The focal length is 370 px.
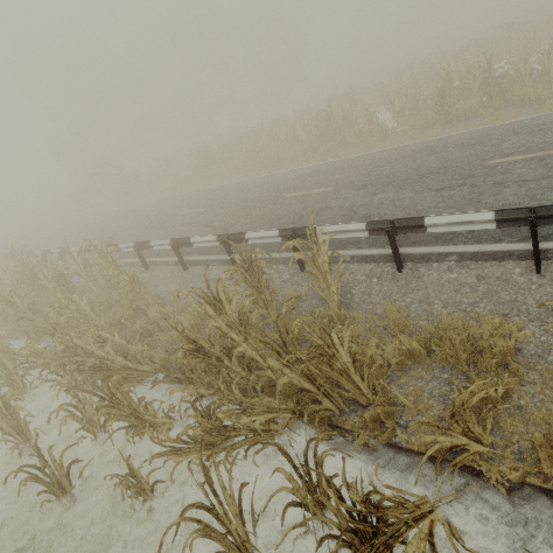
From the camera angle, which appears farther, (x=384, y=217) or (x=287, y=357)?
(x=384, y=217)

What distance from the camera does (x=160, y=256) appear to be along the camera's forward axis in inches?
477

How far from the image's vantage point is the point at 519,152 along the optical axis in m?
8.69

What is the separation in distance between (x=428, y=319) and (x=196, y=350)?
3.33 m

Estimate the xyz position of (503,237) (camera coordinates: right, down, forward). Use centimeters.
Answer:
(371, -68, 635)

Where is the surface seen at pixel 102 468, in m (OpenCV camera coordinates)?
(-2.98, 3.21, 6.52)

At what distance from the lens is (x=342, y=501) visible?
10.6ft

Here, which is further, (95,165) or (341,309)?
(95,165)

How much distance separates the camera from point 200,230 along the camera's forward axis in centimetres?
1271

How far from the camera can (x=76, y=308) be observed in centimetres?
838

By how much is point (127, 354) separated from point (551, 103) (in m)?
13.7

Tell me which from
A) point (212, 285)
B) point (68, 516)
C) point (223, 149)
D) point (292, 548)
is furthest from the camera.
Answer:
point (223, 149)

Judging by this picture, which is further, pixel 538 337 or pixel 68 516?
pixel 68 516

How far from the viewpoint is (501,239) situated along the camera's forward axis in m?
6.33

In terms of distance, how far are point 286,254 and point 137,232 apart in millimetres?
9548

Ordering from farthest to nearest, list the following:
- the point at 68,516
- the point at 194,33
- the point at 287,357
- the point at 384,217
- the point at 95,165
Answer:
the point at 194,33 > the point at 95,165 > the point at 384,217 > the point at 68,516 > the point at 287,357

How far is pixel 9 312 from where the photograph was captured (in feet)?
30.8
